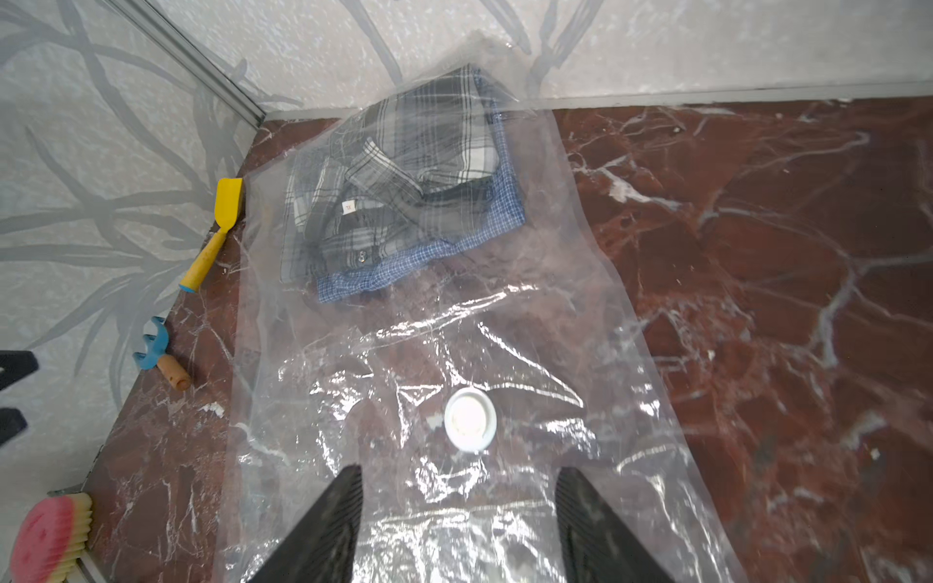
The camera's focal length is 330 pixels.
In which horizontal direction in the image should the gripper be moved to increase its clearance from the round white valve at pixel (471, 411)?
Left.
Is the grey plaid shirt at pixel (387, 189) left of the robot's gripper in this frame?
Yes.
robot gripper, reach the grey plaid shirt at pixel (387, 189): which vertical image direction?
Up.
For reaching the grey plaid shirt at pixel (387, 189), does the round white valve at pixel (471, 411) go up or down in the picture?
Up.
